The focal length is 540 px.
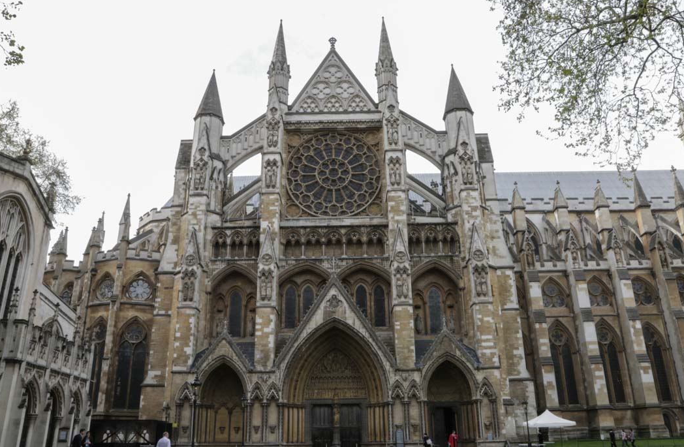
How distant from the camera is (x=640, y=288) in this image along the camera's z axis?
40.8 m

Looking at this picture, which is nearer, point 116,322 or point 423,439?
point 423,439

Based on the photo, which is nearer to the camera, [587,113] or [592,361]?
[587,113]

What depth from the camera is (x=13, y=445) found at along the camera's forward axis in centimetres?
1469

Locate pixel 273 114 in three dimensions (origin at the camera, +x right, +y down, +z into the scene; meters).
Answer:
(-4.05, -6.47, 31.85)

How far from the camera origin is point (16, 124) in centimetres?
2748

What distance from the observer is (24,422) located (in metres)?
16.4

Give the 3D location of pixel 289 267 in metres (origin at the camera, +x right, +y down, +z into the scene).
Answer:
(-2.87, 2.42, 29.23)

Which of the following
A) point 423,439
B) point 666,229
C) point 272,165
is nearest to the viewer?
point 423,439

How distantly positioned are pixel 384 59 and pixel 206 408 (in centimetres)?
2304

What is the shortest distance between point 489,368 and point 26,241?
2148 centimetres

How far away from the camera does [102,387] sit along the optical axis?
105 feet

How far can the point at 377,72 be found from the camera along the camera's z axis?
34.2 metres

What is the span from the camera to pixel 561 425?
24.6 metres

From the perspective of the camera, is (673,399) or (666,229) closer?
(673,399)

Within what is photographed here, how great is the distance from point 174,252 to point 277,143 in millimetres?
8622

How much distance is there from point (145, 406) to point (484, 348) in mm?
17428

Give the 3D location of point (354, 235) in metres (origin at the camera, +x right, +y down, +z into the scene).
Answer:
(0.67, 0.69, 29.85)

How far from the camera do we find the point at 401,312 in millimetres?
27020

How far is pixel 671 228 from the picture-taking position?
44.9 meters

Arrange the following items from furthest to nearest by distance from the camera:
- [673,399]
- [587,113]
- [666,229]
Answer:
[666,229] > [673,399] > [587,113]

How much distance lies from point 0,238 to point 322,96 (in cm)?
2071

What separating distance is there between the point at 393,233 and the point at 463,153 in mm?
6418
